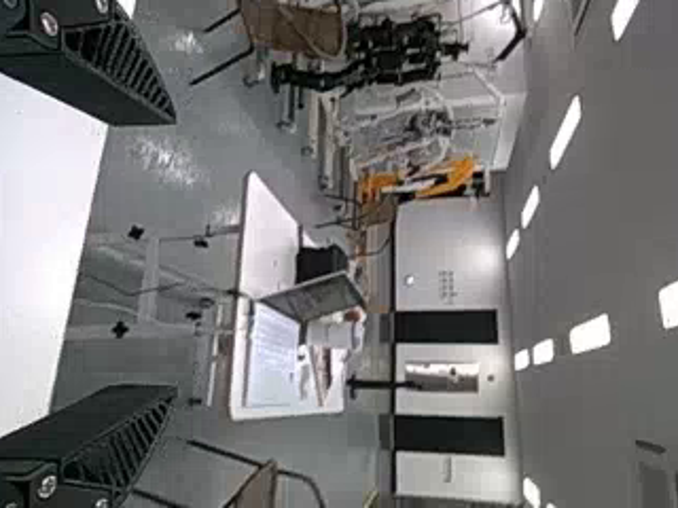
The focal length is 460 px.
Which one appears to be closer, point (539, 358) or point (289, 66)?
point (289, 66)

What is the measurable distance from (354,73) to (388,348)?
663.8cm

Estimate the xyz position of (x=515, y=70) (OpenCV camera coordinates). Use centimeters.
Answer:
(242.9, -252.0, 624.8)

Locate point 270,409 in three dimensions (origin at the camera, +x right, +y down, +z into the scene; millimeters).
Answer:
(-178, 404, 1192)

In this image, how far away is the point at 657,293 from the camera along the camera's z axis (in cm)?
334.2

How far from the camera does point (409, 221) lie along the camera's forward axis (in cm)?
963.4

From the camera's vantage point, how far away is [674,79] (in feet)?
10.013

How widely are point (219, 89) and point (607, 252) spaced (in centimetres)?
373.4

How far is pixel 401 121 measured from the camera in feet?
17.216

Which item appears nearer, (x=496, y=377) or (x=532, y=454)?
(x=532, y=454)

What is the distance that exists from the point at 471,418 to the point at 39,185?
8.725 meters

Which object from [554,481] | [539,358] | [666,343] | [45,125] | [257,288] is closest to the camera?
[45,125]

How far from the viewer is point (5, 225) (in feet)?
1.388

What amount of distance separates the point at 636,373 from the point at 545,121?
3.603m

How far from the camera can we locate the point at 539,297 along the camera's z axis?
6.748 metres

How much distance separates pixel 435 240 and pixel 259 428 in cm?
701.9

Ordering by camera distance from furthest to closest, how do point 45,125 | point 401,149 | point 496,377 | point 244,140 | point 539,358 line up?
point 496,377 > point 539,358 > point 401,149 > point 244,140 > point 45,125

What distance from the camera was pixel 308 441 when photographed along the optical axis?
3977 mm

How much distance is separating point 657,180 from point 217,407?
11.104ft

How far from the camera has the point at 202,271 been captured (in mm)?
2277

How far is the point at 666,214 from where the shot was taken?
3217mm

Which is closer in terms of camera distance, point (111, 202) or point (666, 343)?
point (111, 202)

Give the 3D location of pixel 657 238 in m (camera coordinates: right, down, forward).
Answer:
(2.346, -0.117, 3.333)
